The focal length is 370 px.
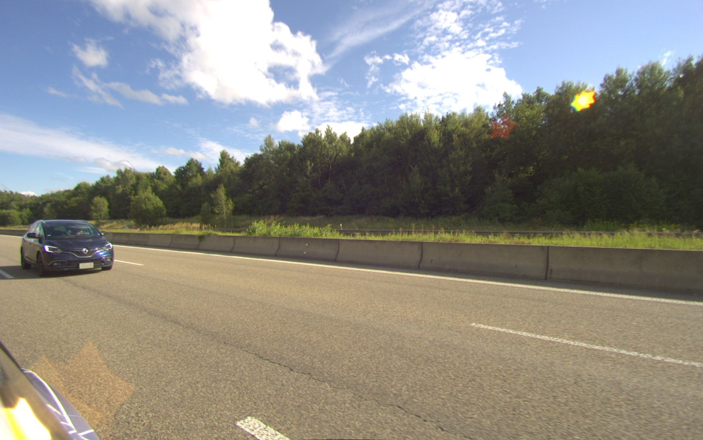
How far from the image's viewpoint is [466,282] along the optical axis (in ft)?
29.2

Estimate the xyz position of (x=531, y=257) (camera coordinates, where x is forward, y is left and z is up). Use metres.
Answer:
(9.21, -4.67, -0.94)

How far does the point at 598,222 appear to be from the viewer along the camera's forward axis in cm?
3408

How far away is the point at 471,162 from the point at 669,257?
4067 cm

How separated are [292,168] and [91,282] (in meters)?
66.3

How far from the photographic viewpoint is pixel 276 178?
72.8 m

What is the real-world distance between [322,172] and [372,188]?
14.9m

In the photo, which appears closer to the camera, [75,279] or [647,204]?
[75,279]

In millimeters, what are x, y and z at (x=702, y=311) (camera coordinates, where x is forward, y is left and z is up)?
(5797, -5650, -1435)

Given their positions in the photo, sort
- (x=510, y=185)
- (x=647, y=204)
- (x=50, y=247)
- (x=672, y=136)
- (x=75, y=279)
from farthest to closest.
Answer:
(x=510, y=185) → (x=672, y=136) → (x=647, y=204) → (x=50, y=247) → (x=75, y=279)

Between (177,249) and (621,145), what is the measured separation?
4493 cm

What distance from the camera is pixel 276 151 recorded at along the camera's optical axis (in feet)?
249

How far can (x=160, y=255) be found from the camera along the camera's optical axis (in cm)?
1830

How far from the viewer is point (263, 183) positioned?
253ft

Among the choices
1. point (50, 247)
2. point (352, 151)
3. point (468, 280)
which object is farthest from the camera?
point (352, 151)

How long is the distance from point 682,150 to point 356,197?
123 feet

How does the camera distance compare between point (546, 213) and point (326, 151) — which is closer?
point (546, 213)

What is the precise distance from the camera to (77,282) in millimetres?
9680

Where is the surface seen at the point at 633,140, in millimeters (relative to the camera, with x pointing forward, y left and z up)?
(36720, -28931, 7572)

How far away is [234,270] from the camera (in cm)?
1164

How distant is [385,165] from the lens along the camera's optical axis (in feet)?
184

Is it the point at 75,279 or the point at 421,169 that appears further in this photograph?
the point at 421,169

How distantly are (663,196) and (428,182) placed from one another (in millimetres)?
24742
